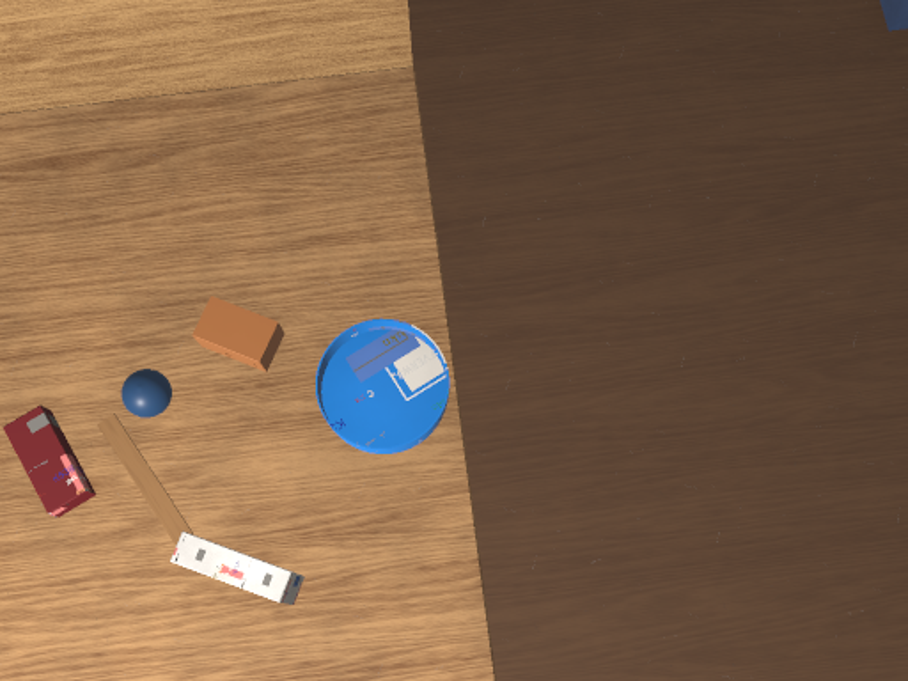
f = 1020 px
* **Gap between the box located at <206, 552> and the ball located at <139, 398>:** 114 millimeters
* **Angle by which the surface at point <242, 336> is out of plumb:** 90 deg
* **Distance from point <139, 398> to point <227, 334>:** 92 millimeters
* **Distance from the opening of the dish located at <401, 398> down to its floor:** 25 millimeters
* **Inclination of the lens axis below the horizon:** 74 deg
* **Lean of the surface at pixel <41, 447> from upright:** 90 deg
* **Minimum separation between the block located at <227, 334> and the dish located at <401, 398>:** 48 millimeters
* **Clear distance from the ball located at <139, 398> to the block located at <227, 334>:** 42 millimeters
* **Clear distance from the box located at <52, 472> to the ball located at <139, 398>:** 61 millimeters
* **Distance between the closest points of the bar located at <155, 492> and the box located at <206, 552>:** 11 millimeters
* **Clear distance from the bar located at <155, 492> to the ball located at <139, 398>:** 18 millimeters
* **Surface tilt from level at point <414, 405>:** 0 deg
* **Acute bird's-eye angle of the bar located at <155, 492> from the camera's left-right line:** 54 deg
